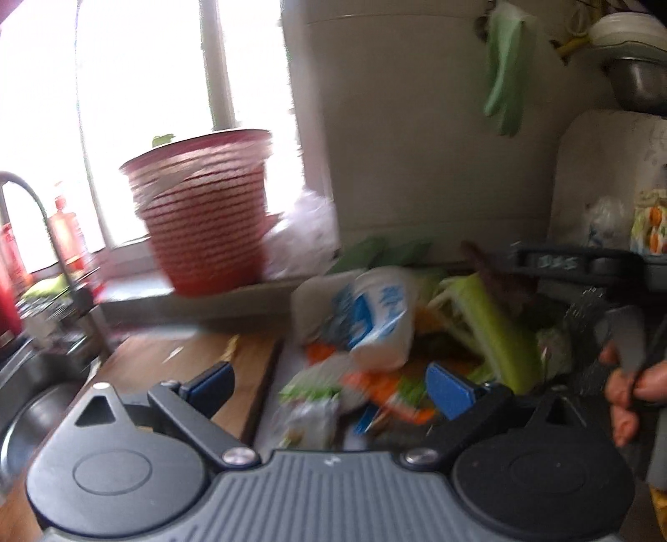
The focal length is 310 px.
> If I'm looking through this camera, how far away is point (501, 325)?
roughly 23.2 cm
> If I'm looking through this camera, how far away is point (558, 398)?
roughly 7.4 cm
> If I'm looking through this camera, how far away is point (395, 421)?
roughly 22.6 cm
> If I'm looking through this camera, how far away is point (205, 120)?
roughly 48.3 cm
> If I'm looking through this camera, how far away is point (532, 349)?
roughly 22.4 cm
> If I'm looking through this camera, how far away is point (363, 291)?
roughly 28.1 cm
